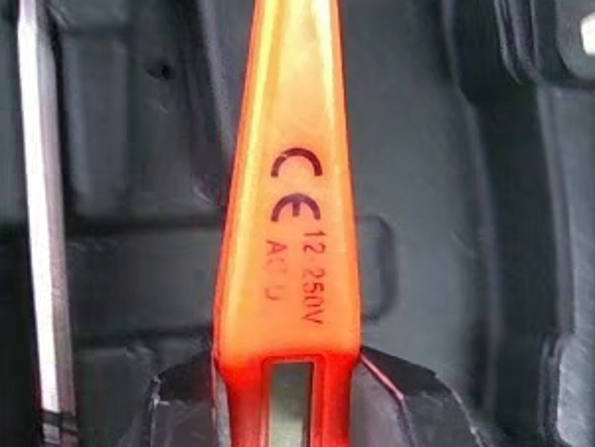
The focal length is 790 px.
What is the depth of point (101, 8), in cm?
11.9
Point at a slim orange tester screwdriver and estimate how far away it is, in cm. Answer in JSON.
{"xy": [279, 273], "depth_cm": 8.6}
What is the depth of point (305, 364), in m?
0.09
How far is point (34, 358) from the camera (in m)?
0.12
